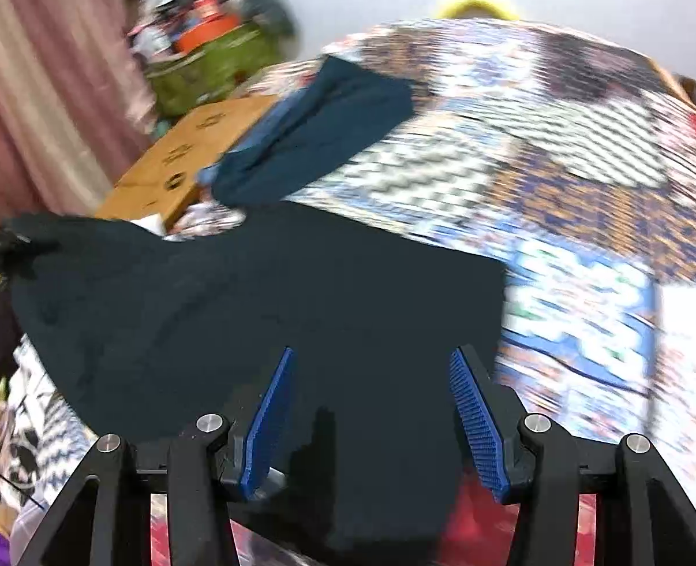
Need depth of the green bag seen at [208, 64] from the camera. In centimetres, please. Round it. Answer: 128 centimetres
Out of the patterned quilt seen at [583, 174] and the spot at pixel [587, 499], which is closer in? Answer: the spot at pixel [587, 499]
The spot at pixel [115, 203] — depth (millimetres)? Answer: 719 millimetres
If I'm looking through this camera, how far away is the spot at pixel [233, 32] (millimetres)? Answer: 1279 millimetres
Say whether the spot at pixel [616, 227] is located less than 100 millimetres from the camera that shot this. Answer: no
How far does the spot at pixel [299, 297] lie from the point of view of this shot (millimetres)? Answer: 230 millimetres
